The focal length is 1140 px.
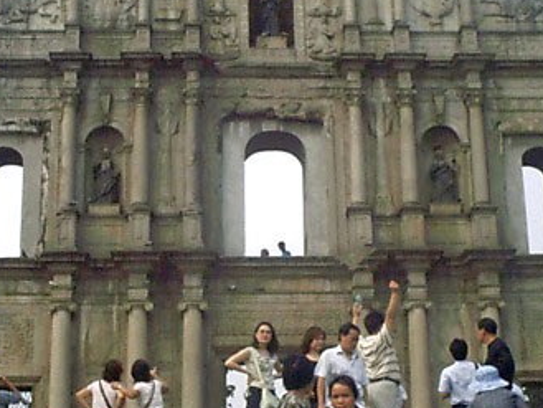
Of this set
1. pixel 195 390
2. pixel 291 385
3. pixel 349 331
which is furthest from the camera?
pixel 195 390

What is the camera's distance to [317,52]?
23.0 metres

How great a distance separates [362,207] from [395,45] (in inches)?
141

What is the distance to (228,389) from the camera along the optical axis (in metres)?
21.9

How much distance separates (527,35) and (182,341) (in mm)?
9492

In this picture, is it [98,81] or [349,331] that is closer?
[349,331]

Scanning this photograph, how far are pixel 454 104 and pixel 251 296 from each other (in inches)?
223

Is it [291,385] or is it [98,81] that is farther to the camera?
[98,81]

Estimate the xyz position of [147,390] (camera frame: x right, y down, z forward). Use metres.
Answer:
(-1.51, 2.28, 13.81)

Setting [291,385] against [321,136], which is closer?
[291,385]

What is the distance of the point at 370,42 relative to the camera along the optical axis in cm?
2300

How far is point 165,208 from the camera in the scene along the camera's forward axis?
2171 cm

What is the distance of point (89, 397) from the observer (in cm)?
1458

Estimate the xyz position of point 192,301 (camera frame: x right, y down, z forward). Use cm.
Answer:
(-145, 178, 2075)

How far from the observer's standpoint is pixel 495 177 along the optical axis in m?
22.4

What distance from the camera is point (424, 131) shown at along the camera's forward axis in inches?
889

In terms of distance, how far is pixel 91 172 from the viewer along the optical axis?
2223cm

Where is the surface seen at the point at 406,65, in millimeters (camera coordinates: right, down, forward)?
(2670, -2732, 22547)

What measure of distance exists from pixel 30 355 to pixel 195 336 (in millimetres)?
3108

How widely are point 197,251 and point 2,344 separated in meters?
4.00

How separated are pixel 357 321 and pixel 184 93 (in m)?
11.2

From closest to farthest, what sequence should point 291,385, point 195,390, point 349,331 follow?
point 291,385 → point 349,331 → point 195,390

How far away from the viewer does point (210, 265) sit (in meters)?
20.9
